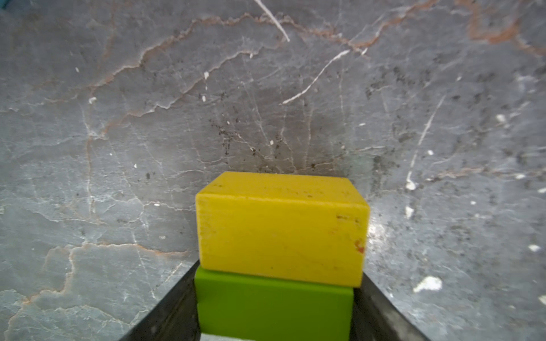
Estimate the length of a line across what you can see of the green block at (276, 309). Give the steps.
True size: about 5.7 cm
Edge pixels: (197, 299), (350, 320)
Size in pixels = sqrt((350 - 197)^2 + (320 - 299)^2) = 154 px
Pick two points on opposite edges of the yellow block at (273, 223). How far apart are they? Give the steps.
True size: about 5.8 cm
Edge pixels: (196, 214), (366, 234)
Size in pixels = sqrt((366 - 196)^2 + (234 - 214)^2) = 171 px
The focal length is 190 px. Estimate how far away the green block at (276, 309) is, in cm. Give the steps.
Depth = focal length * true size / size in pixels = 190 * 5.7 / 154 = 7.0 cm
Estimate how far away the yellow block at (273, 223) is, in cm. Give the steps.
Depth = focal length * true size / size in pixels = 190 * 5.8 / 171 = 6.4 cm
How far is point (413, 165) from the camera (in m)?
0.083
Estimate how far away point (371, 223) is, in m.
0.091
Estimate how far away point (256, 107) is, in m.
0.086
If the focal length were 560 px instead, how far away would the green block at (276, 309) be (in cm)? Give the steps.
Depth = focal length * true size / size in pixels = 560 * 5.7 / 154 = 20.7 cm
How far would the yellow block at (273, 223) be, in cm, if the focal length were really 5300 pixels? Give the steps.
Depth = focal length * true size / size in pixels = 5300 * 5.8 / 171 = 179.8 cm
